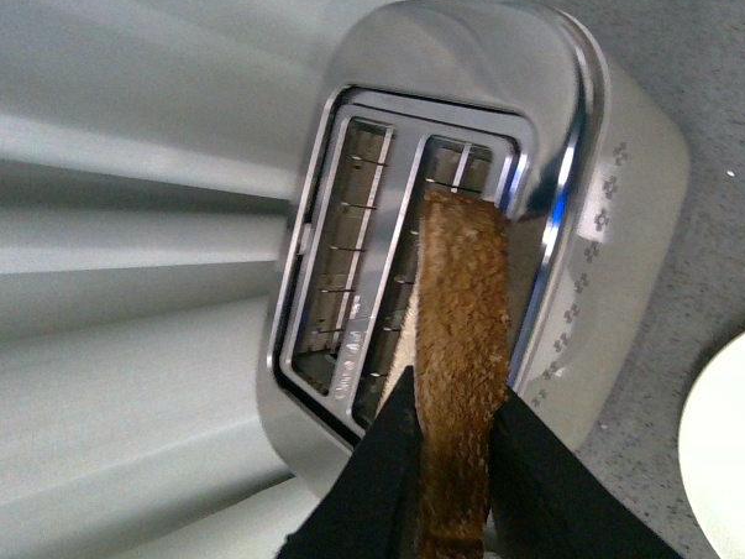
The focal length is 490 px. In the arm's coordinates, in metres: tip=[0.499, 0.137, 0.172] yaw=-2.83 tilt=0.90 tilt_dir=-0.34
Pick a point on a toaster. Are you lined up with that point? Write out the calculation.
Toaster: at (489, 100)
Spot straight below the gripper: (723, 302)
Offset right in the picture ≈ -0.046 m
Offset up in the picture ≈ 0.085 m
Picture right, in the arm's axes = (cos(yaw), sin(yaw)) = (cos(-2.83), sin(-2.83)) = (-0.952, -0.307)
Picture up, in the arm's axes = (-sin(yaw), cos(yaw)) = (0.307, -0.952)
Move = offset right × picture right + offset up × picture up = -0.046 × (-0.952, -0.307) + 0.085 × (0.307, -0.952) = (0.070, -0.067) m
Target = tip + move = (0.499, 0.137) + (0.070, -0.067) = (0.569, 0.070) m
Length of the move = √(0.070² + (-0.067)²) = 0.097 m
Lined up (within 0.02 m)? 0.097 ≥ 0.02, so no
